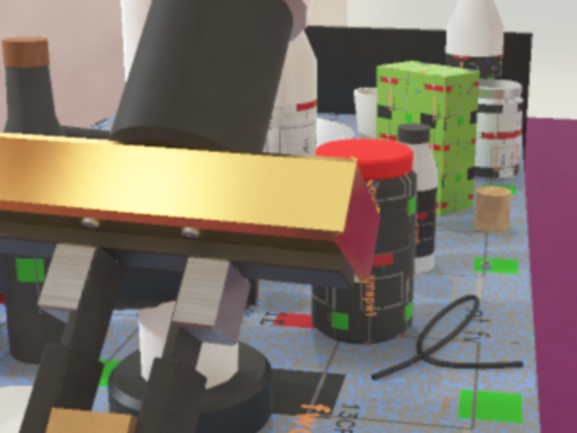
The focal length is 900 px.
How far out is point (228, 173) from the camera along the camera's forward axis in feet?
0.909

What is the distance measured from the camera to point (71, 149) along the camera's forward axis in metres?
0.296

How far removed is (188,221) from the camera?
10.84 inches

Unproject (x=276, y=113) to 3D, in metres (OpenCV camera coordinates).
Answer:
(-0.011, -0.096, 0.838)

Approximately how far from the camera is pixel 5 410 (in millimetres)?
608

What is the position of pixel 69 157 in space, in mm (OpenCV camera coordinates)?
(-69, -19, 295)

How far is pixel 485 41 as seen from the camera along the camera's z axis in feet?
3.782

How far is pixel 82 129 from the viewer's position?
1136 millimetres

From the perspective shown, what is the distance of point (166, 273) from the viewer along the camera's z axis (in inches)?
20.79

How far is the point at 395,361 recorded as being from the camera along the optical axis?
666mm

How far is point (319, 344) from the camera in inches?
27.43

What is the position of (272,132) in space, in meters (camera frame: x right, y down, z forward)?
(-0.015, -0.079, 0.844)
